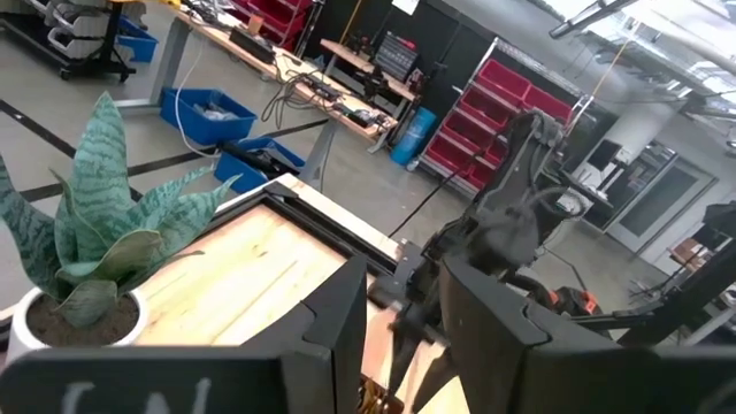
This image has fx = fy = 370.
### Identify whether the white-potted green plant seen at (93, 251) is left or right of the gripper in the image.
left

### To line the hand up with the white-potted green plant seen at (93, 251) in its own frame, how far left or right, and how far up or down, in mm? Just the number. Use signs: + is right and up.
-233, -76

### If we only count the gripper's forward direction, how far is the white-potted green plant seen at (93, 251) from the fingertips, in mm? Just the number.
169

